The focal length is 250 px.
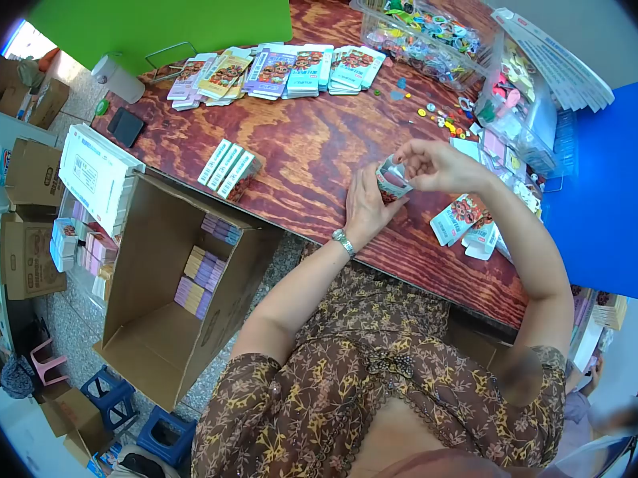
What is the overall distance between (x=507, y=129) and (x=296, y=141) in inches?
20.95

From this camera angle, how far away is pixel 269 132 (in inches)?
18.53

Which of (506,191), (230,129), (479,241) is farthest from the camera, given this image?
(230,129)

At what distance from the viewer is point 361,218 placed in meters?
0.400

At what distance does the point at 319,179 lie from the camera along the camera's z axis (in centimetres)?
47.1

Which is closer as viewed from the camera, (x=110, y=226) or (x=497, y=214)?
(x=497, y=214)

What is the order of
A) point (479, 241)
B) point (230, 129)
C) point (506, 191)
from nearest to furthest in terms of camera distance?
point (506, 191)
point (479, 241)
point (230, 129)

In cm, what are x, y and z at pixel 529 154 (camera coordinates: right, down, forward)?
(55.1, -22.8, 43.8)

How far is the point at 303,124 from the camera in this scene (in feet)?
1.544

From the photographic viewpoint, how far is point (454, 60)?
1.413ft

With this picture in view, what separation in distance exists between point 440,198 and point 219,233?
86.8 centimetres

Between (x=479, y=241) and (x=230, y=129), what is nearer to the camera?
(x=479, y=241)

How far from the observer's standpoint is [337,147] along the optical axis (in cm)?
46.9

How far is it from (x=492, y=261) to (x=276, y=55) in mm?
695

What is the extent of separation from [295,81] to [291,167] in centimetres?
19.6

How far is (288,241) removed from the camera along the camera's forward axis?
110.8cm

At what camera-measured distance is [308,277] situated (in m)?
0.367

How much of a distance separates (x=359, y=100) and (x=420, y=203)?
0.263m

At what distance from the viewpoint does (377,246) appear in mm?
469

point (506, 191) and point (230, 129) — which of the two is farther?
point (230, 129)

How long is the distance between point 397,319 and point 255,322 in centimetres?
24.2

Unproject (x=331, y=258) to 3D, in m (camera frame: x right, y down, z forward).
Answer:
(0.019, 0.031, 0.385)

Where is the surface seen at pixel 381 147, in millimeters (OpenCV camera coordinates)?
(127, -190, 474)
